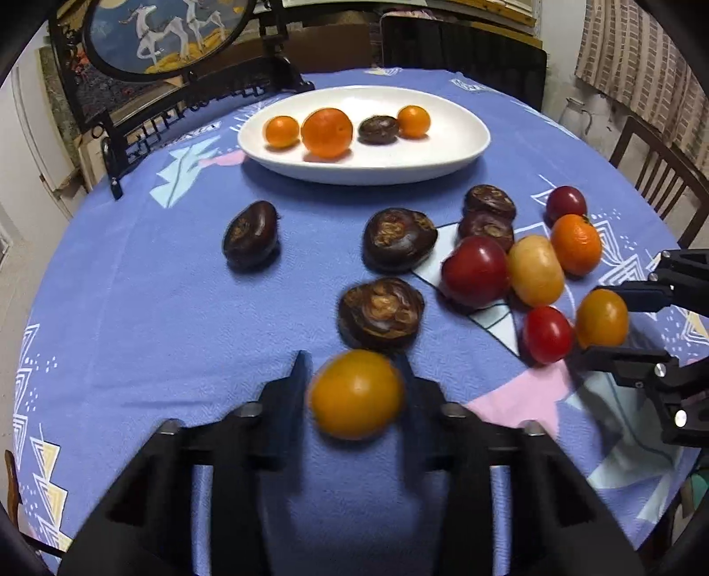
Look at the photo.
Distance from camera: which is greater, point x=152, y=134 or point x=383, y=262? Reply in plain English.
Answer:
Point x=152, y=134, it's more distant.
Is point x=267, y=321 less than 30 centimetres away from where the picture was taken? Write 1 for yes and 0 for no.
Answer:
1
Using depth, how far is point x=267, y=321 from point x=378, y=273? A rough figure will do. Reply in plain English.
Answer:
Best guess: 7 centimetres.
